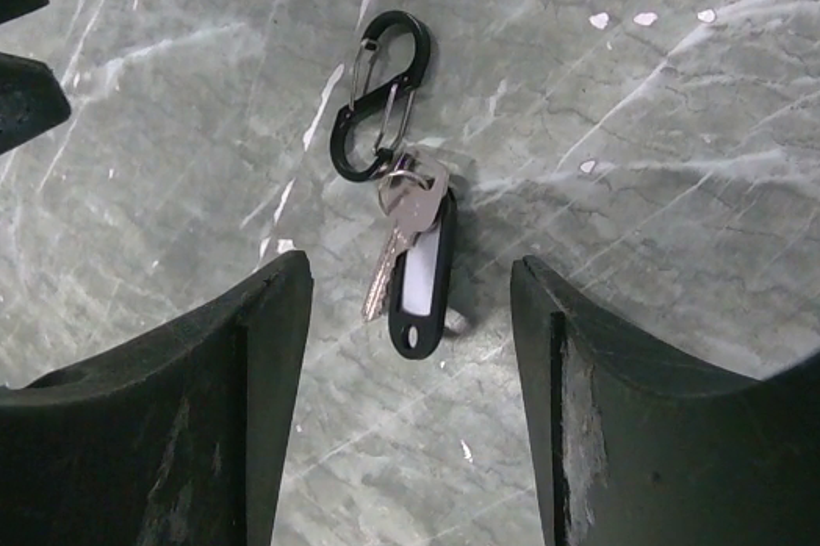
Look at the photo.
### Along the approach direction, how far is the black clip near (399,88) past the fingertips? Use a full sentence.
Ignoring sideways offset, the black clip near (399,88) is ahead of the fingertips along the gripper's pointing direction by 5.2 cm.

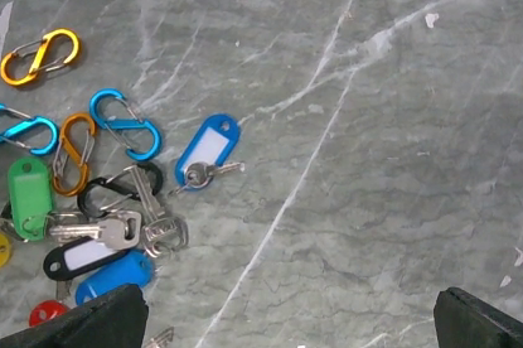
### Along the approach direction, how far is the blue tag near (216,139) past the fingertips? Use a full sentence.
Ignoring sideways offset, the blue tag near (216,139) is ahead of the fingertips along the gripper's pointing direction by 14.3 cm.

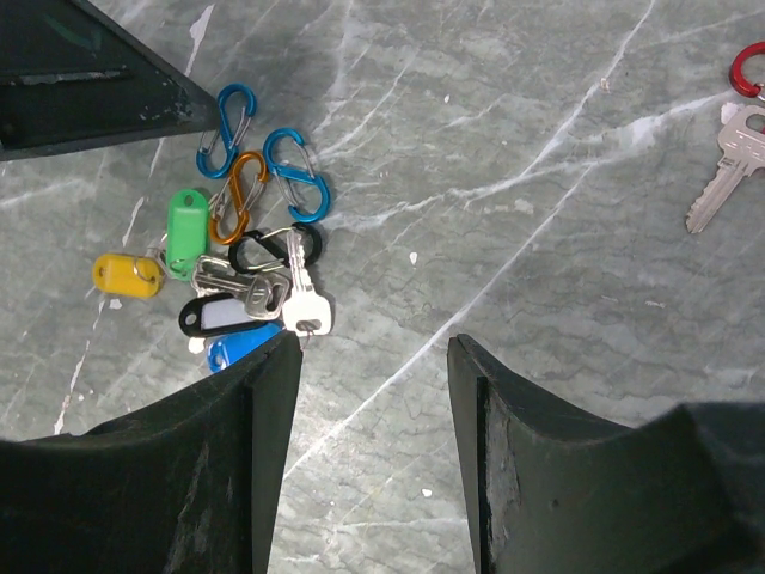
### Along the approach direction, how far is the green tag near (189,209) past the fingertips? Use a full sentence.
Ignoring sideways offset, the green tag near (189,209) is ahead of the fingertips along the gripper's pointing direction by 10.7 cm.

